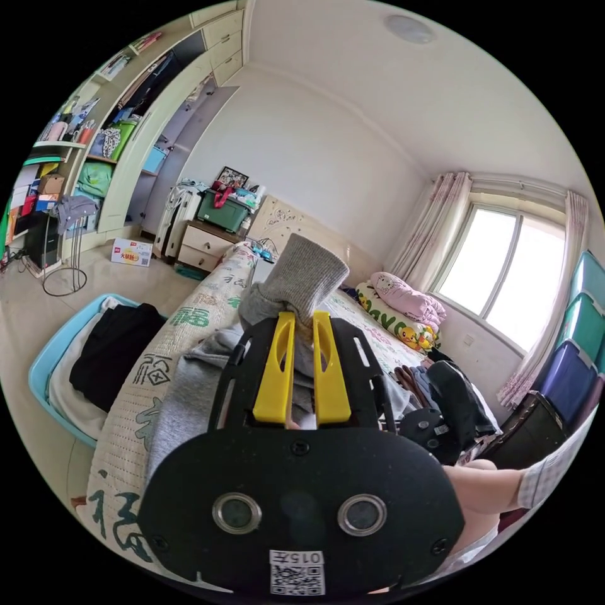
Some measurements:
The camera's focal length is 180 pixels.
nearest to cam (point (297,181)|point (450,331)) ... point (450,331)
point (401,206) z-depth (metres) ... 2.46
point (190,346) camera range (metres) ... 0.33
